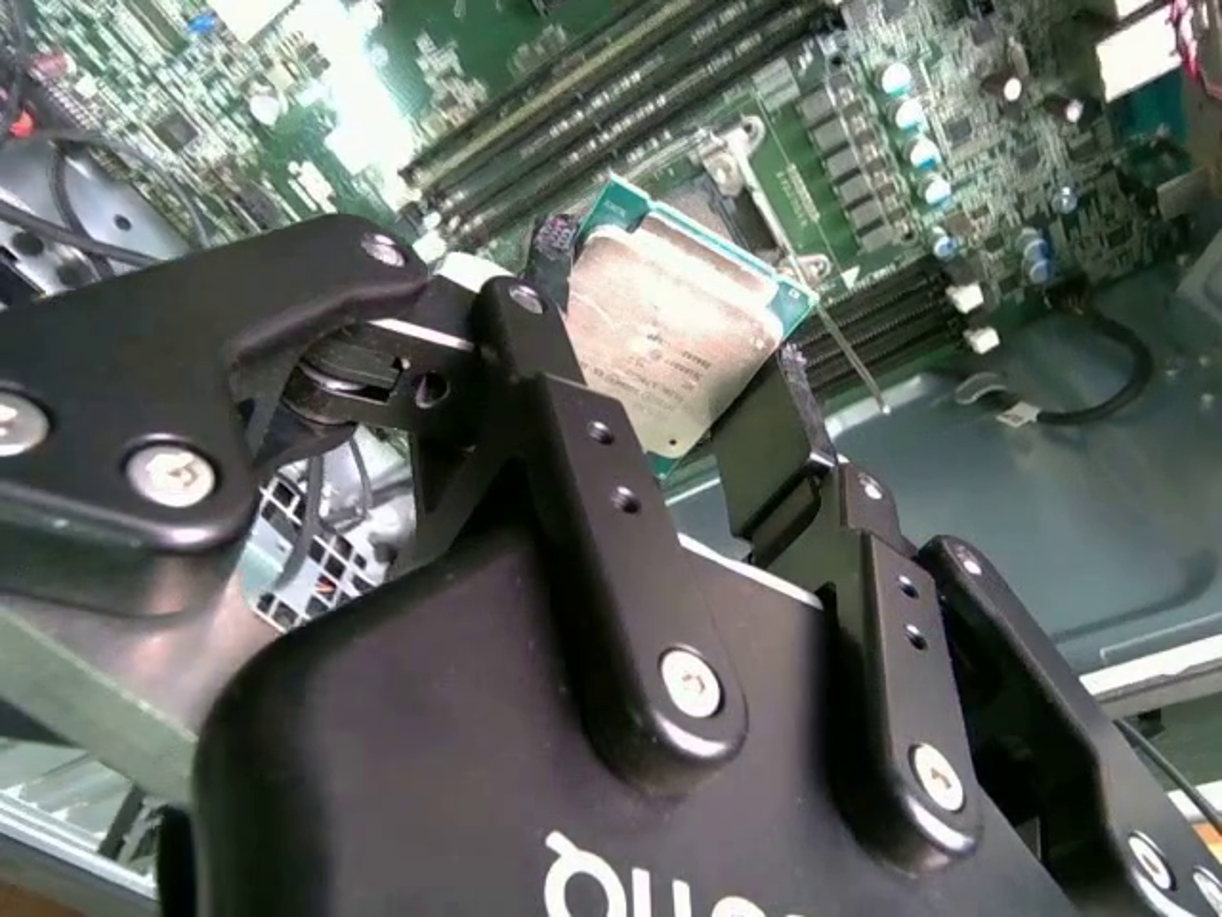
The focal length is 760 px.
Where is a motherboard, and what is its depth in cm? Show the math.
Location: (884, 148)
Edge pixels: (186, 184), (1198, 184)
Size in the image = 1198 - 186 = 1012 px
Physical size ≈ 33.0 cm
Distance from the camera = focal length * physical size / size in the image = 760 * 33.0 / 1012 = 24.8 cm
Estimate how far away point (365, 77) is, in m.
0.24
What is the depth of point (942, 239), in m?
0.26
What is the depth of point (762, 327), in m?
0.15
